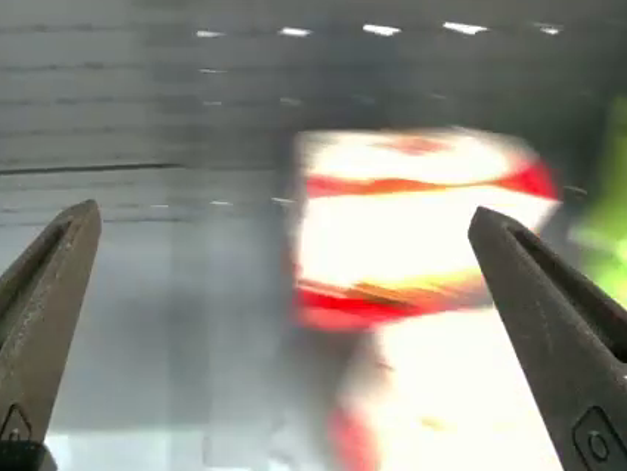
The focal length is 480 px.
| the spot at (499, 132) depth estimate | 16.0 inches |
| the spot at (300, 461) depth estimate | 12.5 inches |
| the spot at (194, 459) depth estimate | 12.2 inches |
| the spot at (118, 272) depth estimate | 15.9 inches |
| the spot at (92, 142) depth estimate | 14.7 inches |
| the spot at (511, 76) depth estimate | 14.5 inches |
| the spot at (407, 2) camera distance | 12.5 inches |
